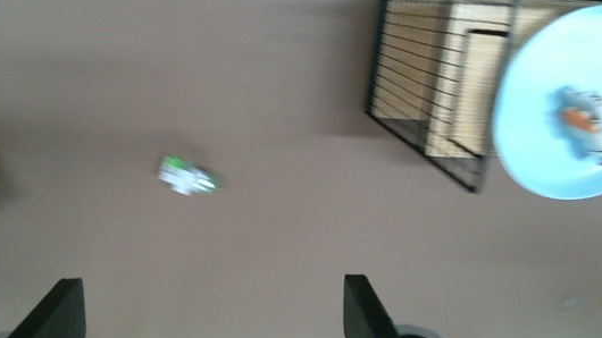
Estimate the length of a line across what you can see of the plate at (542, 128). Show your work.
True size ≈ 16.2 cm
Opposite edges: (548, 25), (548, 196)
Apparent size = 196 - 25 = 171 px
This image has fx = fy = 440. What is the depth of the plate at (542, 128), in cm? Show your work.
Distance = focal length · true size / apparent size = 440 · 16.2 / 171 = 41.7 cm
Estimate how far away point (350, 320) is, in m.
0.140
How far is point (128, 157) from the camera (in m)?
0.566
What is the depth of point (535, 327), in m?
0.695
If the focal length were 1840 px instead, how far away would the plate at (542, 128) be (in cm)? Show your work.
Distance = focal length · true size / apparent size = 1840 · 16.2 / 171 = 174.3 cm
